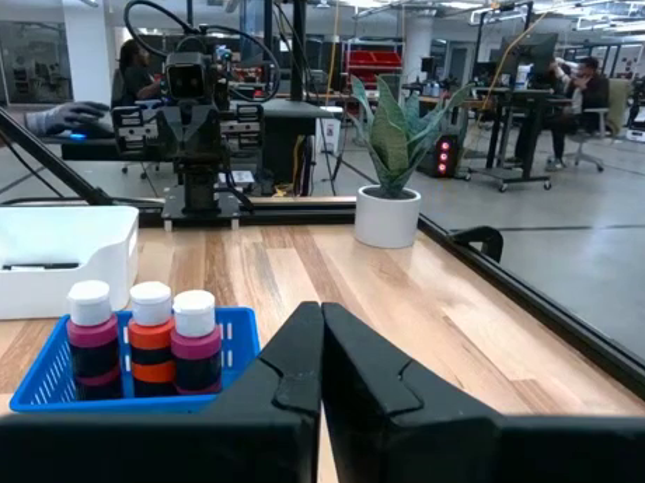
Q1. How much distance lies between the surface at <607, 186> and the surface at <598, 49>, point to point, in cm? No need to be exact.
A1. Approx. 133 cm.

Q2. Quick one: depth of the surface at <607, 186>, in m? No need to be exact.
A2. Approx. 4.72 m.

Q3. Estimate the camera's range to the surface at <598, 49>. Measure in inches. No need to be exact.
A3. Approx. 183 in.

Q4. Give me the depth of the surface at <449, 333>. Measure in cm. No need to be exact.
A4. Approx. 48 cm.

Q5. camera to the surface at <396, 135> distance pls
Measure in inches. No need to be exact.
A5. Approx. 25 in.

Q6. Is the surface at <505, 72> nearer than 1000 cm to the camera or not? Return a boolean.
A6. True

